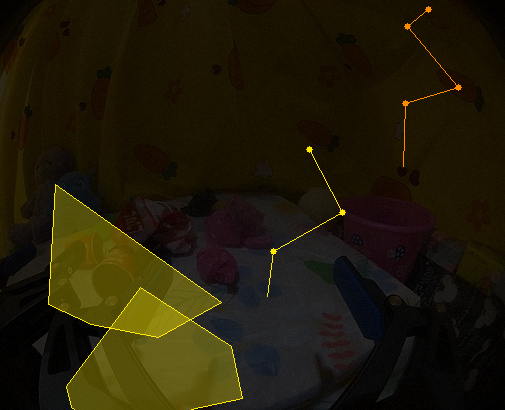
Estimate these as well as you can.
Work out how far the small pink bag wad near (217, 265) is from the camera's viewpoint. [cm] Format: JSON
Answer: {"result_cm": 27.8}
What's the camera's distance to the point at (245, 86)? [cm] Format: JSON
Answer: {"result_cm": 47.6}
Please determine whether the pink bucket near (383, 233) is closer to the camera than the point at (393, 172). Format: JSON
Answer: {"result": true}
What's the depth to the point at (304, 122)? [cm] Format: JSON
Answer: {"result_cm": 61.9}
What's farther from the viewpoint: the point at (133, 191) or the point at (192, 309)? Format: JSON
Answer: {"result": "point at (133, 191)"}
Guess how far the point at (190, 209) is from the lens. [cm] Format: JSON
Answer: {"result_cm": 52.4}
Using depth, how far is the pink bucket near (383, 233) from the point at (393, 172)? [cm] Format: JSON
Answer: {"result_cm": 33.5}
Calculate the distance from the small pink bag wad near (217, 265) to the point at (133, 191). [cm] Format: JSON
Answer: {"result_cm": 41.6}
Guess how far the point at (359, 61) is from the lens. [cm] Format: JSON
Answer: {"result_cm": 42.3}
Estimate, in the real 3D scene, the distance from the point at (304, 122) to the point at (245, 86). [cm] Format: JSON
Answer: {"result_cm": 25.2}
